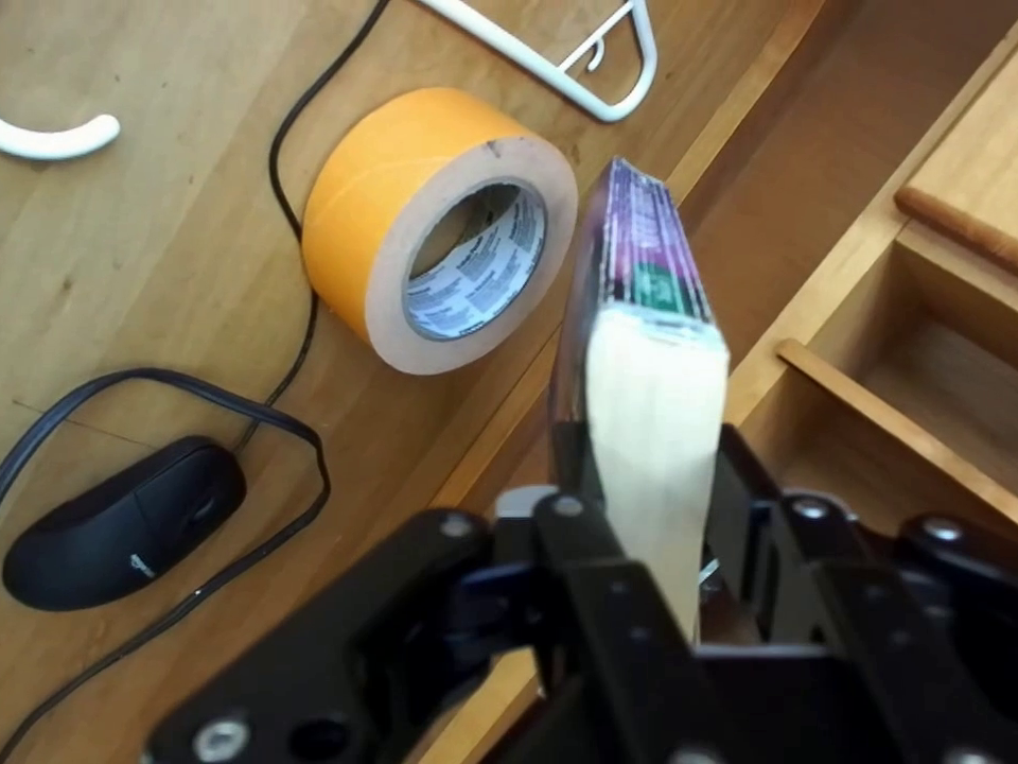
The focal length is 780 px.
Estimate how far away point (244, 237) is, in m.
0.31
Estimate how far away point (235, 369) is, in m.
0.35
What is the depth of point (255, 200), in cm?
30.4
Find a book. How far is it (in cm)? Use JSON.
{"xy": [657, 382], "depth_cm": 15.7}
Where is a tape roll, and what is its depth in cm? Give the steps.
Pixel: (380, 211)
Endpoints: (361, 337), (508, 117)
Apparent size = √((508 - 361)² + (337 - 117)²) = 265 px
Actual size ≈ 10.8 cm
Depth = focal length × actual size / apparent size = 780 × 10.8 / 265 = 31.8 cm
